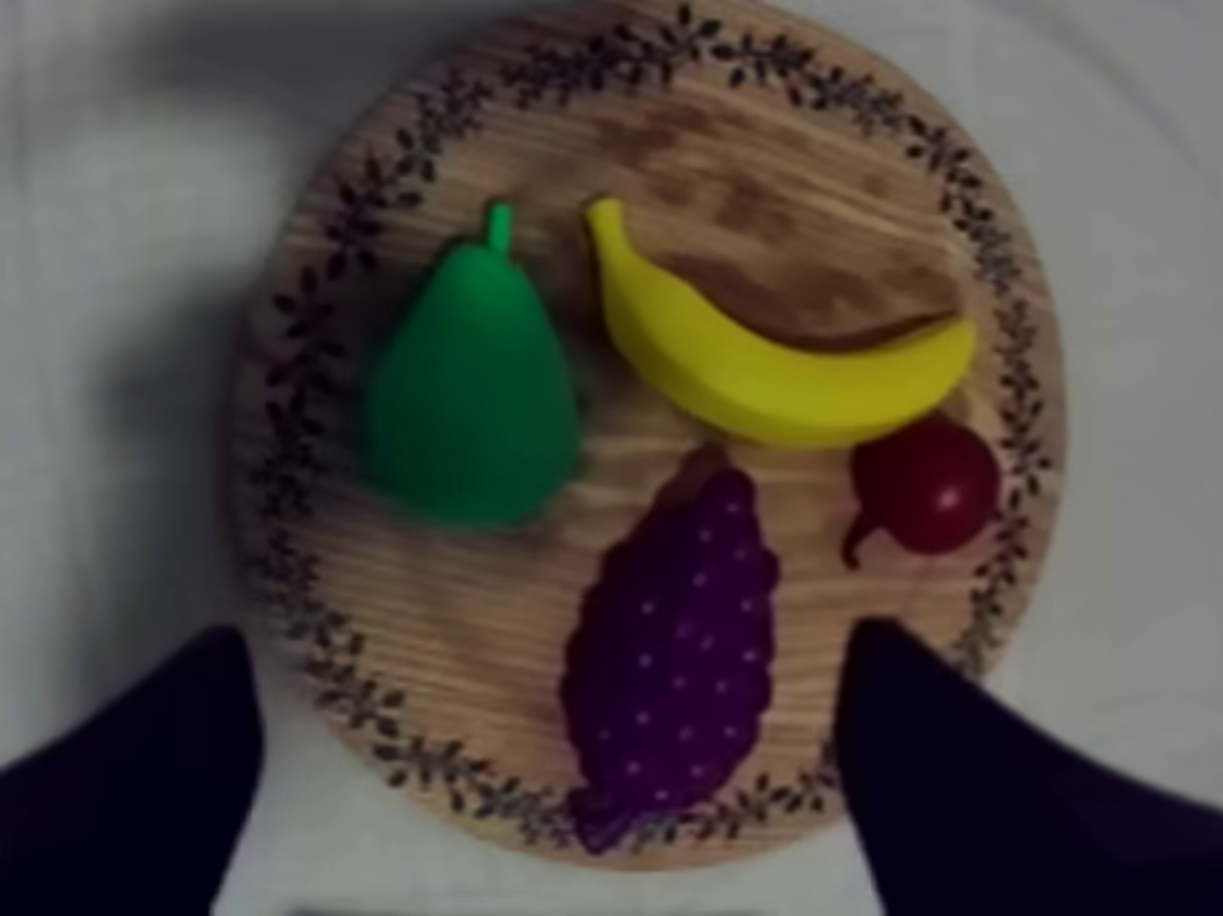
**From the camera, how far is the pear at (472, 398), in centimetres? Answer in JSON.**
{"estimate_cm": 27.7}

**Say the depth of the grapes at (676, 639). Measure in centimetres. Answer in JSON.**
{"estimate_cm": 30.4}

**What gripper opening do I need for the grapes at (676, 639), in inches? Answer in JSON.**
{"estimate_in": 2.6}

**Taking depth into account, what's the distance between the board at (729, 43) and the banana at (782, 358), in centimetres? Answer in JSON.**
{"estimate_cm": 11.0}

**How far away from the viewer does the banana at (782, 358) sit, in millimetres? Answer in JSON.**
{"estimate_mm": 317}

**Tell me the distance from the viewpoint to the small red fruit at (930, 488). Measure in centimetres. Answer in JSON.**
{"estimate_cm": 33.1}

